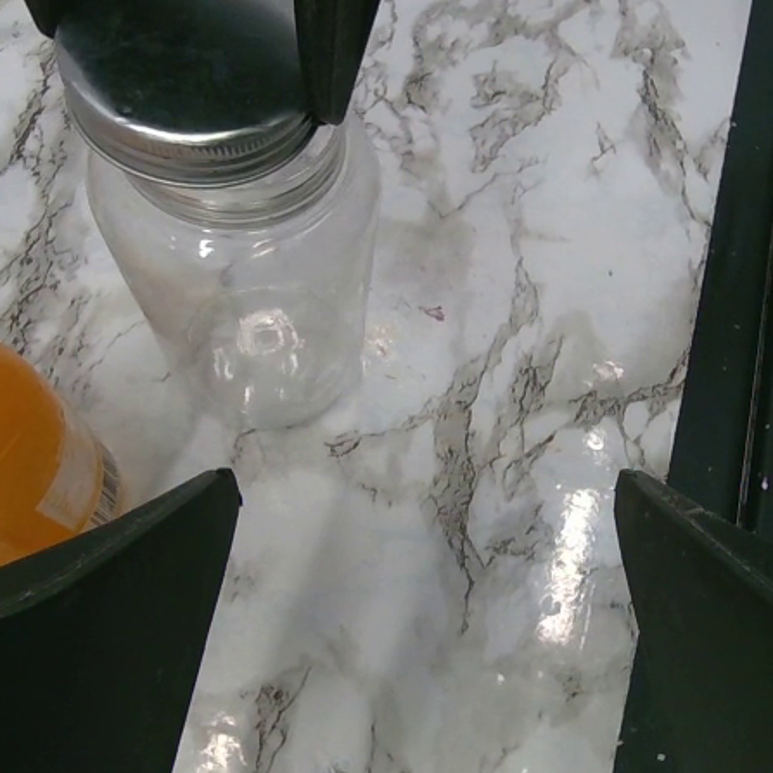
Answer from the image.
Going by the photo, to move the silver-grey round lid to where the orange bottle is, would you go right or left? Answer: Left
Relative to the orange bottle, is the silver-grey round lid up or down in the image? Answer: Up
